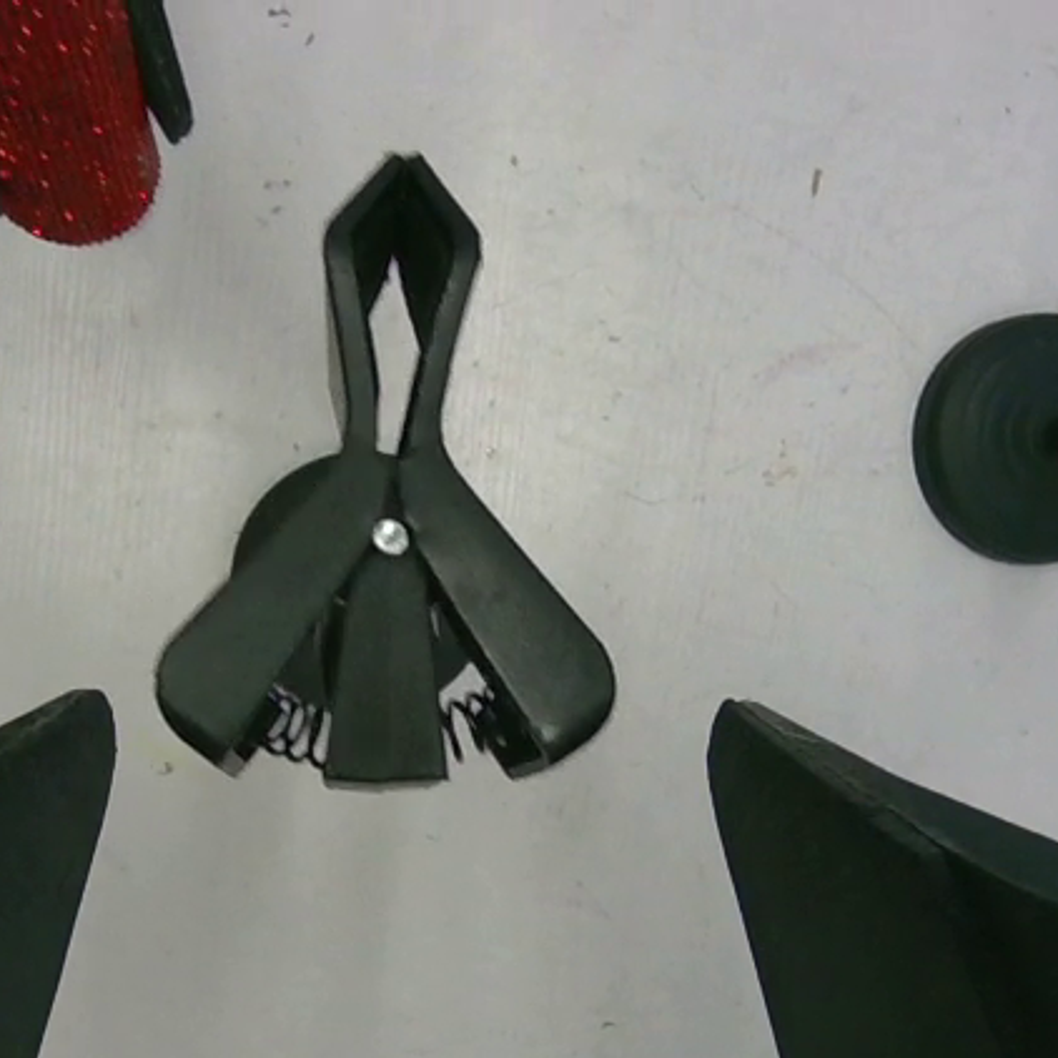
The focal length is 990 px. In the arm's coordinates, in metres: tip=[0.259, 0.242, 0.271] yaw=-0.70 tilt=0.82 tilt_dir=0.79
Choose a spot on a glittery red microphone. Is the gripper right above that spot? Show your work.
Glittery red microphone: at (41, 81)
Spot straight below the gripper: (409, 722)
Gap right in the image ~ -0.065 m
Gap up in the image ~ 0.111 m
Image right, in the arm's axes = (cos(yaw), sin(yaw)) = (cos(-0.70), sin(-0.70)) = (0.765, -0.644)
Image up, in the arm's axes = (-sin(yaw), cos(yaw)) = (0.644, 0.765)
Move = gap right * image right + gap up * image up = -0.065 * (0.765, -0.644) + 0.111 * (0.644, 0.765) = (0.022, 0.127) m
New position = tip + move = (0.259, 0.242) + (0.022, 0.127) = (0.281, 0.369) m
Distance to move = sqrt(0.022**2 + 0.127**2) = 0.129 m
Lined up (within 0.02 m)? 0.129 >= 0.02, so no
